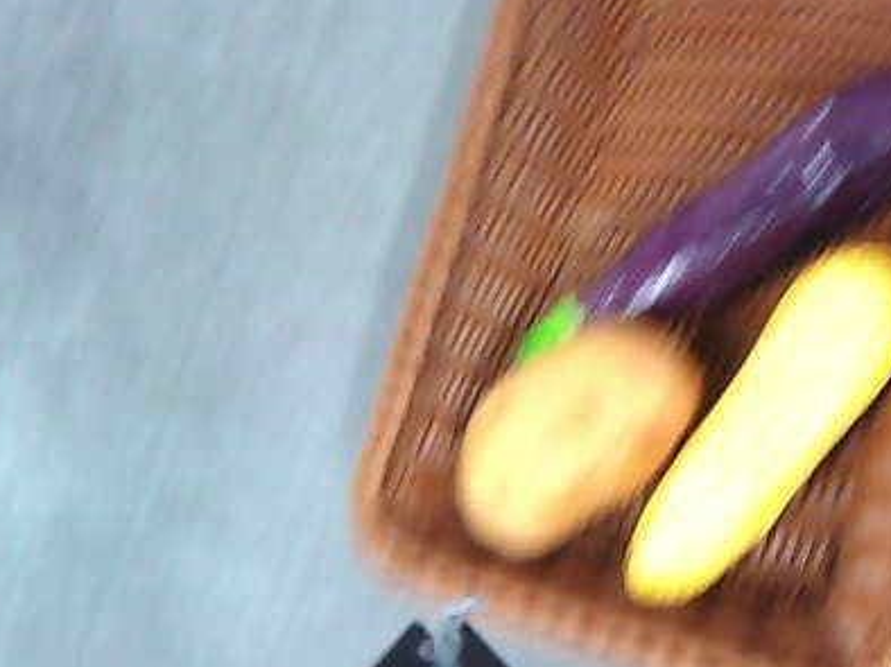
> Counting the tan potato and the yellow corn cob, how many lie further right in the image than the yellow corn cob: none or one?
none
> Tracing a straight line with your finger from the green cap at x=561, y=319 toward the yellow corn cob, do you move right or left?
right
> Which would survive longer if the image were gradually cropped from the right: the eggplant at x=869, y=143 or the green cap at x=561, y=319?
the green cap
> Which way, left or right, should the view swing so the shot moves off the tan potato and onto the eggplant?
right
